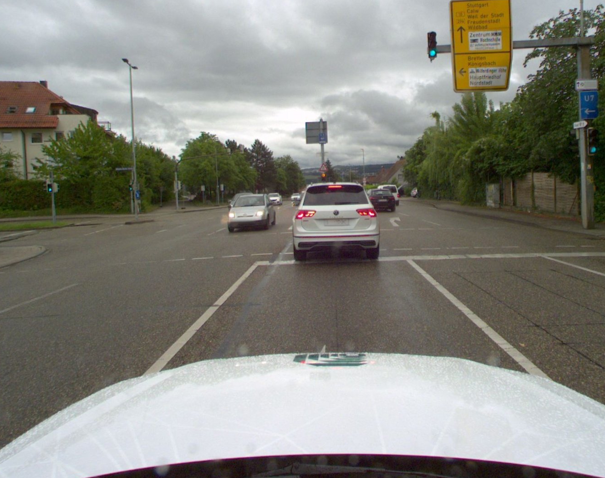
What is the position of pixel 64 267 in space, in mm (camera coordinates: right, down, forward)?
(-5497, 612, 10743)

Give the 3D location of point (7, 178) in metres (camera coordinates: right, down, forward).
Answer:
(-25.92, -5.43, 40.01)

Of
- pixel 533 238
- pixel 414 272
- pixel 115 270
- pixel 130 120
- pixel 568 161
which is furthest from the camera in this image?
pixel 130 120

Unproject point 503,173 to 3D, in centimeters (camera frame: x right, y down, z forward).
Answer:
(1065, -344, 2251)

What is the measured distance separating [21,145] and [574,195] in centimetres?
4907

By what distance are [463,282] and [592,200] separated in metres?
12.4

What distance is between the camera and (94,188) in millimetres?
40136

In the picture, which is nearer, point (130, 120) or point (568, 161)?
point (568, 161)

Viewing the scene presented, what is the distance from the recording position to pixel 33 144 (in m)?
45.9

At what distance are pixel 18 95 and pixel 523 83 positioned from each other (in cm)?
5110

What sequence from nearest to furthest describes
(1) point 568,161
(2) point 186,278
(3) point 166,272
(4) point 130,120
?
(2) point 186,278
(3) point 166,272
(1) point 568,161
(4) point 130,120

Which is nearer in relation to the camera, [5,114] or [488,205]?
[488,205]

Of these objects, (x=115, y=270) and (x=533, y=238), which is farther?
(x=533, y=238)

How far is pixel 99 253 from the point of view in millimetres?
13744

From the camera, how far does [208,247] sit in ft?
42.0

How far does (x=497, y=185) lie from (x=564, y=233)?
11.7m

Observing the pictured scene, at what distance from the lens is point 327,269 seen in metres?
8.39

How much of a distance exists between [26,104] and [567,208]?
51.4 meters

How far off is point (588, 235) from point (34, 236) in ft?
82.8

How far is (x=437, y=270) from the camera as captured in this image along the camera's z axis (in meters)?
7.98

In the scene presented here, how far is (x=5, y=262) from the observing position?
42.1ft

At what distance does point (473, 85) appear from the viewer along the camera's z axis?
1366 cm

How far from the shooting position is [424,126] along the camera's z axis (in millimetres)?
43960
